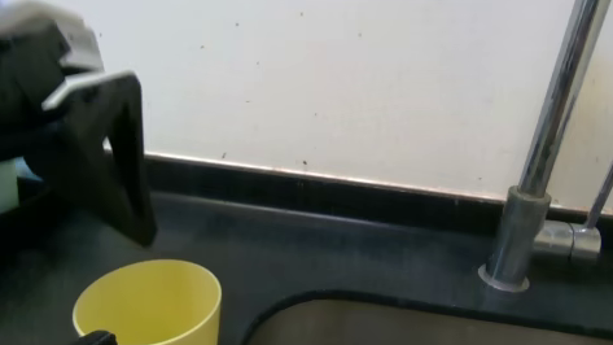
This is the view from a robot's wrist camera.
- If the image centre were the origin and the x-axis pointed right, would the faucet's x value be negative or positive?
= positive
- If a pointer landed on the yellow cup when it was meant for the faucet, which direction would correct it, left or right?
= right
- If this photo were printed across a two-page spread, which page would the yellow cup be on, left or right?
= left
